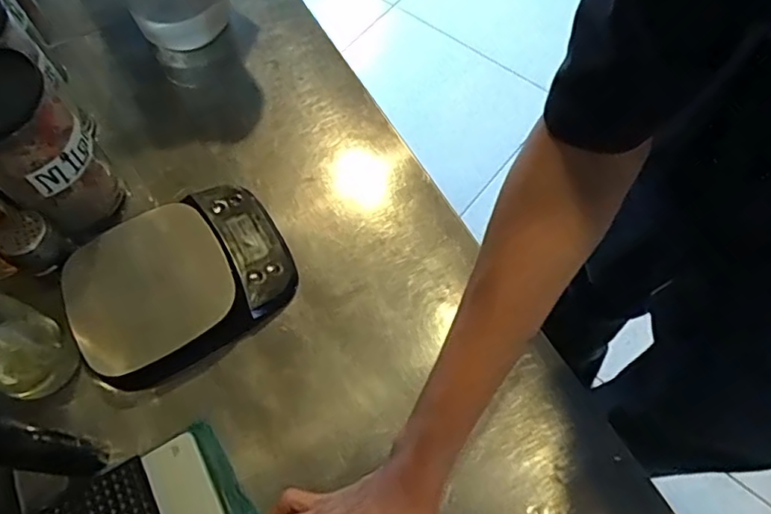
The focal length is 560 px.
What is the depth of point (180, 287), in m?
0.522
